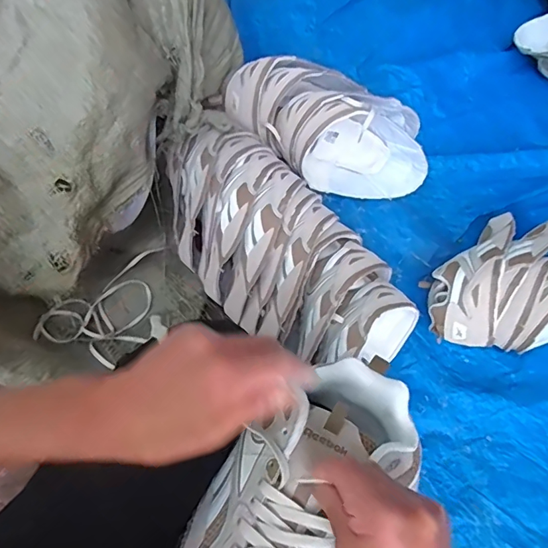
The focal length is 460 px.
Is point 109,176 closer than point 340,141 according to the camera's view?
Yes

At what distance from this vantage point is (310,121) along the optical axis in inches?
29.42

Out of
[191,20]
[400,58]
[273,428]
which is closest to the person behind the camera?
[273,428]

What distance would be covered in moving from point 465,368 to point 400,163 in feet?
1.24

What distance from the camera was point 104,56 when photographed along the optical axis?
1.729ft

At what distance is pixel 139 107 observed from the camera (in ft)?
1.85

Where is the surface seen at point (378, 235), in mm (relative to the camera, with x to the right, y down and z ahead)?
(189, -69, 836)

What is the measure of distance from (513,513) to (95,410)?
664 millimetres

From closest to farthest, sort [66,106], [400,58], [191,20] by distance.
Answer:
[66,106], [191,20], [400,58]

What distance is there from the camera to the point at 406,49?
0.98 metres

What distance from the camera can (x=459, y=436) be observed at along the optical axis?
2.296 ft

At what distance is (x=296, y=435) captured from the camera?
32.0 centimetres

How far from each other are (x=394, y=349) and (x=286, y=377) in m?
0.51

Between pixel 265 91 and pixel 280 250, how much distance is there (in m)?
0.28

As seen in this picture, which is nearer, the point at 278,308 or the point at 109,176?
the point at 109,176

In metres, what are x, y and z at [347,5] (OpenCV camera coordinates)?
(0.163, -0.595, 1.027)

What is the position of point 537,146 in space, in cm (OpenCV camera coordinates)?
(51.7, -25.0, 91.0)

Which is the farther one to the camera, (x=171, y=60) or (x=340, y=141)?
(x=340, y=141)

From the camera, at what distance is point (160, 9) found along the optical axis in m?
0.61

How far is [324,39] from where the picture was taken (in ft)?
3.25

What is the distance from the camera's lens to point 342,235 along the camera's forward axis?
67.9 cm

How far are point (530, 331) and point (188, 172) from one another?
0.56 metres

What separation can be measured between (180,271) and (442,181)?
1.679ft
